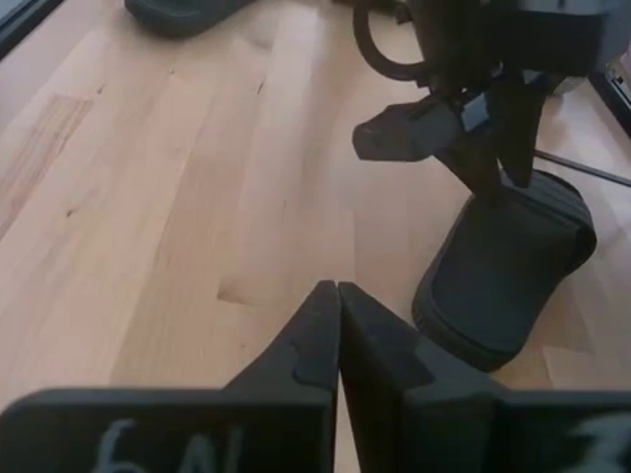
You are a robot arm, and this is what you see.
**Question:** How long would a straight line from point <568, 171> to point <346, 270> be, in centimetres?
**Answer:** about 31.9 cm

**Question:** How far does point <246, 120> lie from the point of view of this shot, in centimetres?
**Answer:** about 39.9 cm

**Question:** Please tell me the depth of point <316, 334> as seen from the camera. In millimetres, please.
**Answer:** about 75 mm

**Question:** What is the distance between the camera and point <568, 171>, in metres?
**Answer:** about 0.480 m

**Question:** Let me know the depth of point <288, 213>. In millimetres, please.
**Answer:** about 339 mm

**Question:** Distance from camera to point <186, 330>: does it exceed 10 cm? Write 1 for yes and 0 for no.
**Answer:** 1

